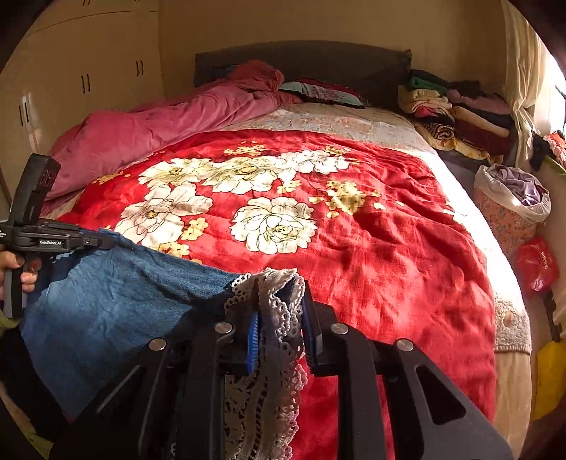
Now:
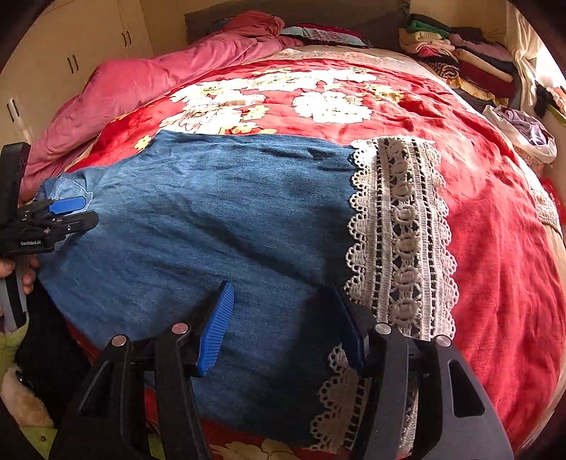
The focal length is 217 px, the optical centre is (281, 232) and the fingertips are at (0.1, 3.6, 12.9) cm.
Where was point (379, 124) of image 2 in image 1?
[313, 257]
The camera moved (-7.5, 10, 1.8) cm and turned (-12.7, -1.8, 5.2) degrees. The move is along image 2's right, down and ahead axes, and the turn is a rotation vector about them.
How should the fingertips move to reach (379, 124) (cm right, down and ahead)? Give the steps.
In image 1: (313, 257)
Lens distortion: too large to triangulate
Depth ≈ 21.2 cm
Right of the camera ≈ 11.5 cm
Down from the camera ≈ -12.6 cm
Offset = (right, down, depth) - fingertips = (11.5, -12.6, 21.2) - (0.1, 3.6, 12.9) = (11.4, -16.2, 8.3) cm
Is that point where the fingertips would close? no
